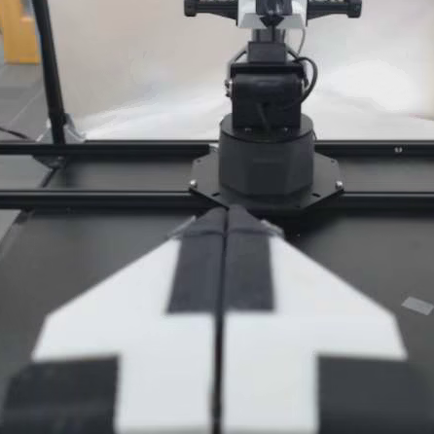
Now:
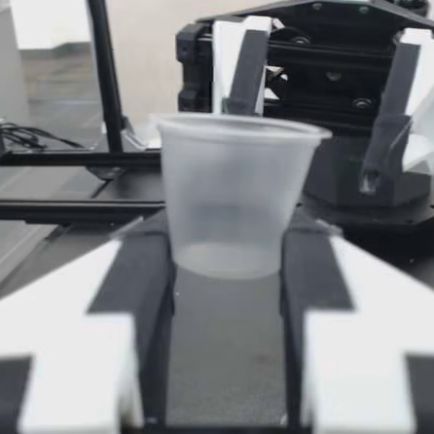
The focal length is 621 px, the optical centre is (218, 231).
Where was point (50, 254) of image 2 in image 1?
[26, 237]
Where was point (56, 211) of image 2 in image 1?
[20, 199]
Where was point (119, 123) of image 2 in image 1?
[62, 119]
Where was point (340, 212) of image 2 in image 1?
[246, 200]
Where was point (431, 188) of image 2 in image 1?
[313, 179]
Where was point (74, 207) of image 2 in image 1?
[36, 195]
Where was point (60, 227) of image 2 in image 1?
[23, 211]
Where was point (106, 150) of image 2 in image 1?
[51, 141]
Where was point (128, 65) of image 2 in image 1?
[68, 69]
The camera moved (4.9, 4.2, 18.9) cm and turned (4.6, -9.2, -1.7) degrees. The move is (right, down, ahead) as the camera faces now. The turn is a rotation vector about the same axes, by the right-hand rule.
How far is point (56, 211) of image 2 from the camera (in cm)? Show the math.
Match in image 1: (20, 199)
Lens distortion: small
Without the rotation = (20, 199) rotated by (-4.6, 9.2, 1.7) degrees = (126, 245)
Shift in x = 126 - 56 = 70 px
Pixels from centre = 126 - 218 = -92 px
Depth = (focal length × move right - pixels from centre × move ahead) / shift = (621 × 4.9 - (-92) × 18.9) / 70 = (3042.9 - (-1738.8)) / 70 = 4781.7 / 70 = 68.3 cm
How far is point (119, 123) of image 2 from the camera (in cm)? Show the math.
Match in image 1: (62, 119)
Lens distortion: small
Without the rotation = (62, 119) rotated by (-4.6, 9.2, 1.7) degrees = (168, 169)
Shift in x = 168 - 119 = 49 px
Pixels from centre = 168 - 218 = -50 px
Depth = (focal length × move right - pixels from centre × move ahead) / shift = (621 × 4.9 - (-50) × 18.9) / 49 = (3042.9 - (-945)) / 49 = 3987.9 / 49 = 81.4 cm
